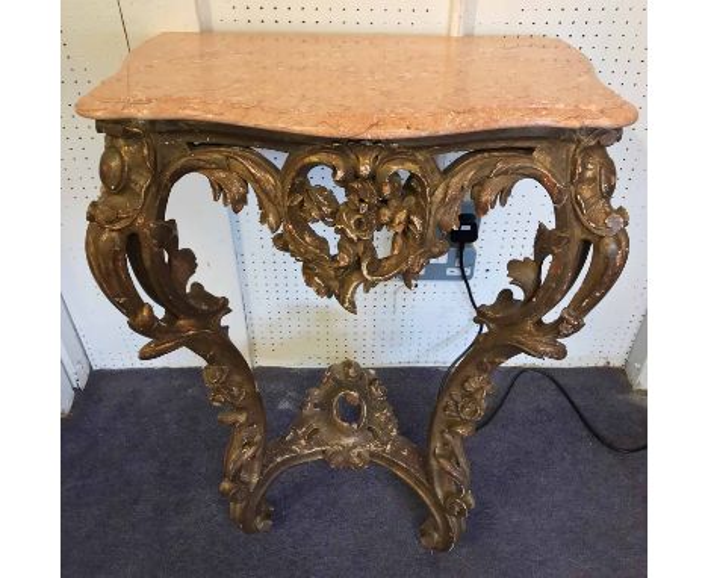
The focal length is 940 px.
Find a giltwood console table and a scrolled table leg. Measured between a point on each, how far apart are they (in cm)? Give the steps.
Giltwood console table: at (368, 161), depth ≈ 133.6 cm
Scrolled table leg: at (522, 316), depth ≈ 156.9 cm
Offset across the image ≈ 34.6 cm
Depth offset = 156.9 - 133.6 = 23.3 cm
Distance = sqrt(offset across the image^2 + depth offset^2) = sqrt(34.6^2 + 23.3^2) = 41.7 cm
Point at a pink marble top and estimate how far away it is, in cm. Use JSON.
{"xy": [357, 87], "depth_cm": 138.5}
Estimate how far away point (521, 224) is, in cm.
198.5
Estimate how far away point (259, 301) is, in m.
2.126
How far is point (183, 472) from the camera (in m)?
2.012
